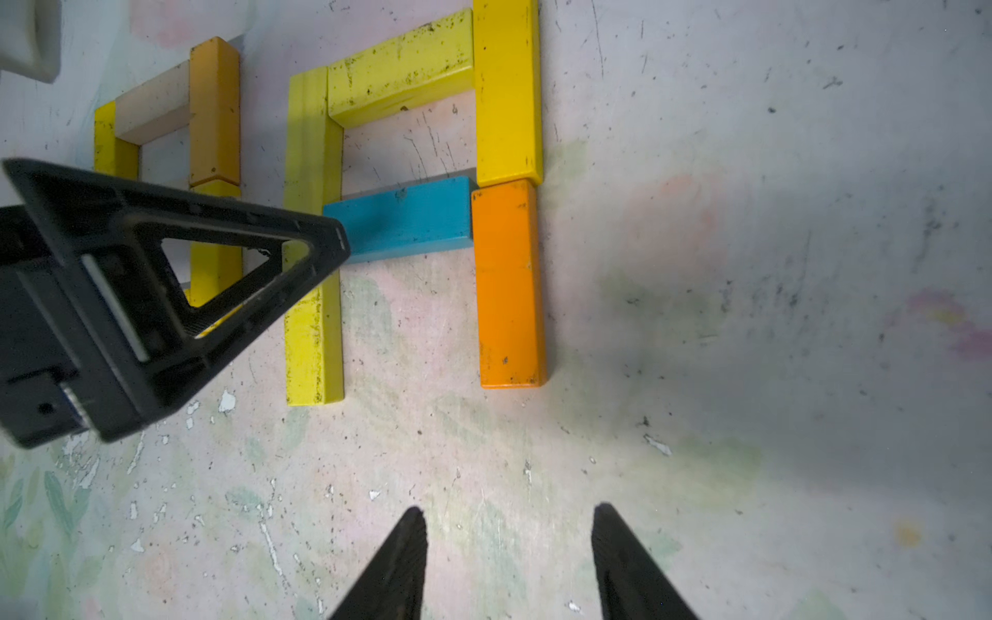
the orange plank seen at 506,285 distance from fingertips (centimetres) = 9.3
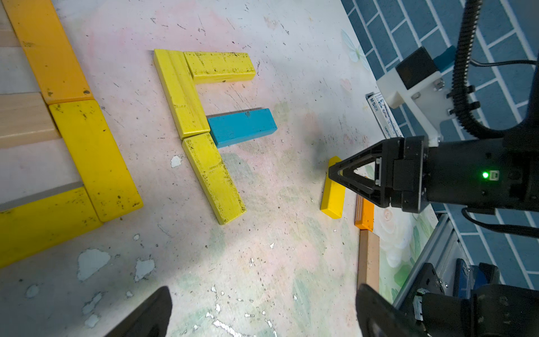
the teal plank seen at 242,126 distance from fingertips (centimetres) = 17.0
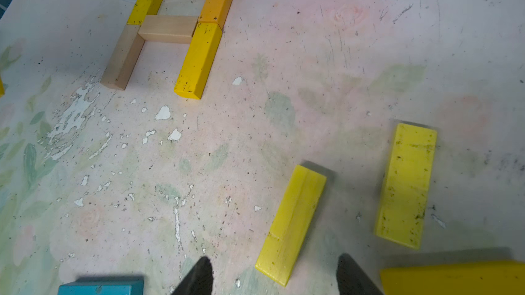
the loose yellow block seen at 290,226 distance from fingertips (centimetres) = 8.4
